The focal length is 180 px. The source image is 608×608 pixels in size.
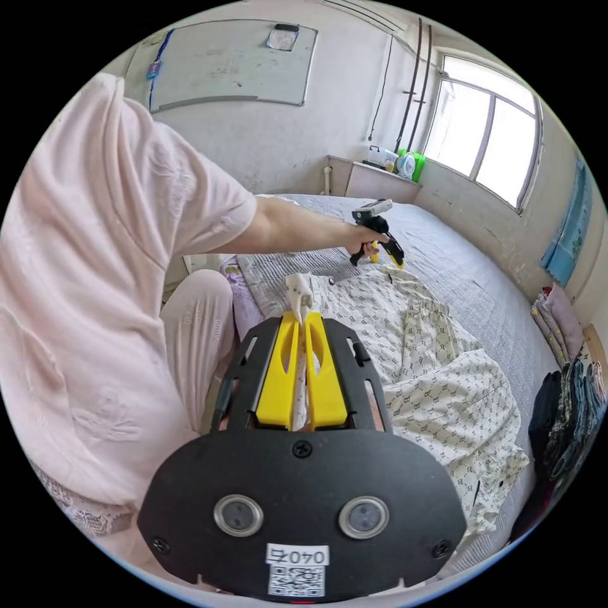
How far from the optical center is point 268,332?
9.6cm

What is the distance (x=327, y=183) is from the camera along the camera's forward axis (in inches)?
49.09

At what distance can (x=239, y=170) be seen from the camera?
3.158ft

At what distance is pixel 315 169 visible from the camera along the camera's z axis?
1188 mm

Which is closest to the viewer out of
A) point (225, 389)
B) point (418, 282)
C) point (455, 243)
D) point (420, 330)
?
point (225, 389)

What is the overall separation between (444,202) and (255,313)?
6.940ft

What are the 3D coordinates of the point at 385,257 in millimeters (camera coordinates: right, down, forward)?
(287, -195, 582)

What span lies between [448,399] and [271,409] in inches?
13.23

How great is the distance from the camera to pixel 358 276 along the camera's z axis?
469 millimetres

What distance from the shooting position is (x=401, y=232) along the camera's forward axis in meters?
0.80

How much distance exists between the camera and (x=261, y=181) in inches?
43.31

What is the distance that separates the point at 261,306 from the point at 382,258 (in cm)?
45.2

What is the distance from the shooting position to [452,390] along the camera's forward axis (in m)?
0.24

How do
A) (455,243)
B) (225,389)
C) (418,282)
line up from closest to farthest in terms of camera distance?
1. (225,389)
2. (418,282)
3. (455,243)

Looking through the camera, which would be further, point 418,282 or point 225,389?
point 418,282

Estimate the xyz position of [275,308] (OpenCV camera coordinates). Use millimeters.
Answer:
(-61, -8, 370)

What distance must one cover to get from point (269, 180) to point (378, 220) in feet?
3.78

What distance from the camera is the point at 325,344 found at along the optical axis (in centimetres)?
9.0

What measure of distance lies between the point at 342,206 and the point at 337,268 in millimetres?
635

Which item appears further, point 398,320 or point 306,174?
point 306,174

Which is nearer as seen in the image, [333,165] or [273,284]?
[273,284]

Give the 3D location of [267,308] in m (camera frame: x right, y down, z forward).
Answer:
(-0.078, -0.007, 0.369)

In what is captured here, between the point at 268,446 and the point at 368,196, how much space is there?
1694mm
